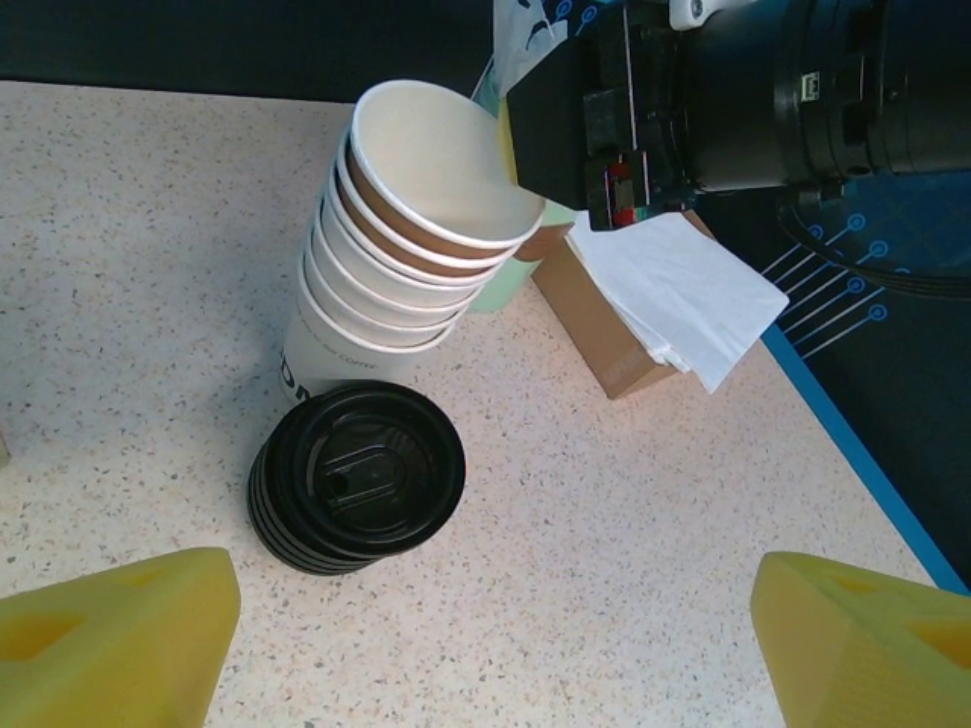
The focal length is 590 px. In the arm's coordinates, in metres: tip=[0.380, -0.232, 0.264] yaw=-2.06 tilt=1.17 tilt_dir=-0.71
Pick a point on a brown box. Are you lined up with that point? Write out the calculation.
Brown box: at (607, 342)
Where the gripper would land if lowered vertically: (243, 720)
Error right in the image ≈ 0.213 m
Error up in the image ≈ 0.279 m
Image right, in the arm's axes = (cos(yaw), sin(yaw)) = (cos(-2.06), sin(-2.06)) = (-0.470, -0.883)
Image up, in the arm's axes = (-sin(yaw), cos(yaw)) = (0.883, -0.470)
Move = error right * image right + error up * image up = 0.213 * (-0.470, -0.883) + 0.279 * (0.883, -0.470) = (0.146, -0.319) m
New position = tip + move = (0.380, -0.232) + (0.146, -0.319) = (0.526, -0.551) m
Length of the move = sqrt(0.146^2 + (-0.319)^2) = 0.351 m
Lined up (within 0.02 m)? 0.351 >= 0.02, so no
